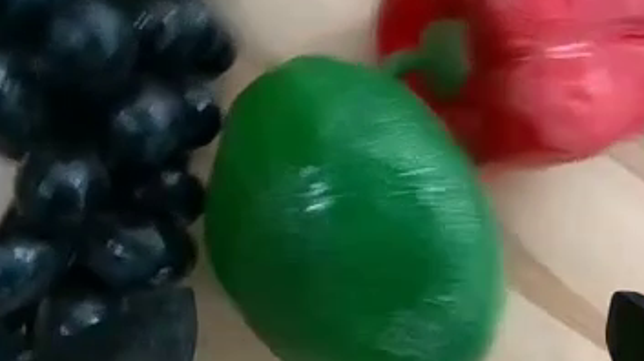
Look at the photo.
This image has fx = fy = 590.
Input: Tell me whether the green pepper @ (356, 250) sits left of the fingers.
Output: Yes.
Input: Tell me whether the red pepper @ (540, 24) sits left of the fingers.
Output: No.
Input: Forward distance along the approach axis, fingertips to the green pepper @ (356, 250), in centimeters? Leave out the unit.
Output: 1.7
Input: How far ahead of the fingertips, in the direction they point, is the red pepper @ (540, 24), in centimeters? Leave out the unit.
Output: 6.2
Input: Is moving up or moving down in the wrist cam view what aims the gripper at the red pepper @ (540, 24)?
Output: up
